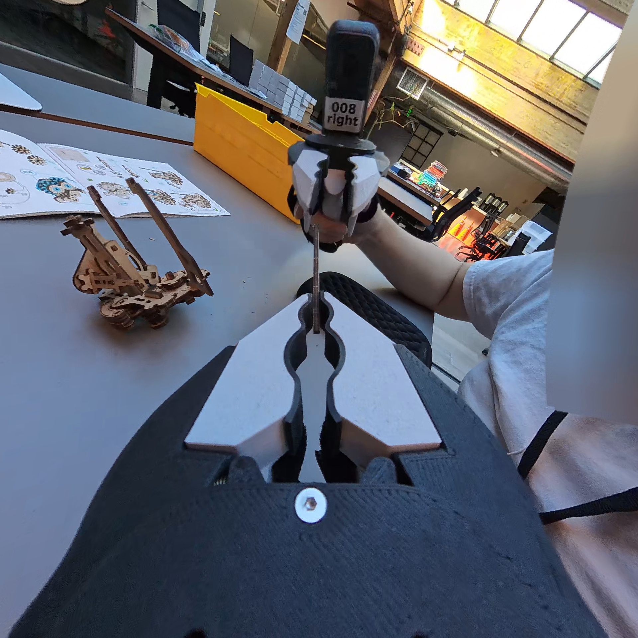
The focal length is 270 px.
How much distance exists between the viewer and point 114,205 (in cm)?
27.5

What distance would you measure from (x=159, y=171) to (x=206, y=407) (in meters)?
0.439

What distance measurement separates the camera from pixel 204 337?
0.700 feet

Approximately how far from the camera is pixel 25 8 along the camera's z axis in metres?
2.957

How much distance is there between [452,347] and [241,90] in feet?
8.720

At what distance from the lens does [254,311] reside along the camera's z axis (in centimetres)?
26.4

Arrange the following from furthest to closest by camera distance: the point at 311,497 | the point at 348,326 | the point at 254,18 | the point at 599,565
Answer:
1. the point at 254,18
2. the point at 599,565
3. the point at 348,326
4. the point at 311,497

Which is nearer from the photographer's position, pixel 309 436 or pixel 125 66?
pixel 309 436

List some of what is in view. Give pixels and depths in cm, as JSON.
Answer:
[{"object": "thin wooden strip", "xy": [316, 276], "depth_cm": 16.1}]

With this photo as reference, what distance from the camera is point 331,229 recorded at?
31.2 centimetres

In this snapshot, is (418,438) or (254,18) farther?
(254,18)

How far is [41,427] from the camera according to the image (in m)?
0.129

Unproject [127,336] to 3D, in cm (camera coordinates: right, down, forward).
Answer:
(-13.1, 1.2, 18.3)

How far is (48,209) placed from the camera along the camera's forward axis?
8.81 inches

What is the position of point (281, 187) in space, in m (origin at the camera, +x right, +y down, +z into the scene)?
(-0.066, -0.234, 0.476)

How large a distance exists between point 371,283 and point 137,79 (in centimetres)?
502.2

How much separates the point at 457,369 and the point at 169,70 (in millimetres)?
3035

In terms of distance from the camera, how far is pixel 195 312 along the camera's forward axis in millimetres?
227
